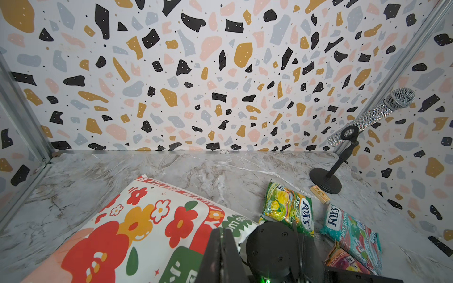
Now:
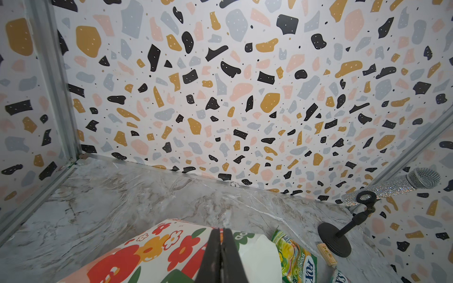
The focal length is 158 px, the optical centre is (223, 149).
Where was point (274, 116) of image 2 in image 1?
[250, 70]
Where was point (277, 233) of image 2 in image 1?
[271, 185]
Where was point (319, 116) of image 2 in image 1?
[295, 61]
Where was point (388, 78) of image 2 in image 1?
[359, 5]
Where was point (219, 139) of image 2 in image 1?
[198, 106]
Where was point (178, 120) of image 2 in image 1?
[150, 94]
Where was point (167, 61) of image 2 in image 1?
[119, 23]
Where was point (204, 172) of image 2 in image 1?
[191, 146]
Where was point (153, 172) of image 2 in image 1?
[138, 155]
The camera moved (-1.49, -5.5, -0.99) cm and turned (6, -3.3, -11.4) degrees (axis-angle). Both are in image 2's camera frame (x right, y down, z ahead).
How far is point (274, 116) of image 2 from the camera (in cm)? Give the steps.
Match in image 1: (250, 70)
Lens distortion: small, but non-square pixels can throw off triangulation
Depth by eye ≈ 52.9 cm
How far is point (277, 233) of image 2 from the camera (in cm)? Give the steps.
Match in image 1: (271, 185)
Lens distortion: small, but non-square pixels can throw off triangulation
Depth by eye ≈ 49.3 cm
